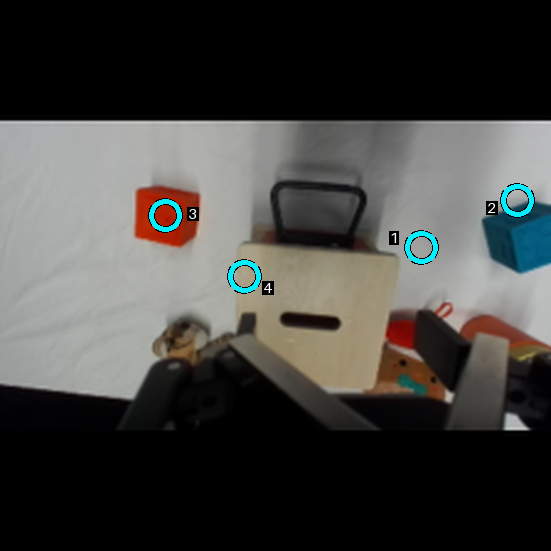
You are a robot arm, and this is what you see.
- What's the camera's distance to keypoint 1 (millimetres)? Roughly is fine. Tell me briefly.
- That's 387 millimetres.
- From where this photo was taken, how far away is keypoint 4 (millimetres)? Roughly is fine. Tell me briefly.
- It's roughly 298 millimetres from the lens.
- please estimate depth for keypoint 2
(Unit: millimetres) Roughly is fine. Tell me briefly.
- Somewhere near 361 millimetres.
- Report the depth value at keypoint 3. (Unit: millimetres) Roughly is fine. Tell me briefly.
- Keypoint 3 sits about 342 millimetres away.
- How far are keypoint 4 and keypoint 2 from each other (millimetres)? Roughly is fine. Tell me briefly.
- Looks like 344 millimetres.
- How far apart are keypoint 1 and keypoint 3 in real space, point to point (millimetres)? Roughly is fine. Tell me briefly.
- Somewhere around 321 millimetres.
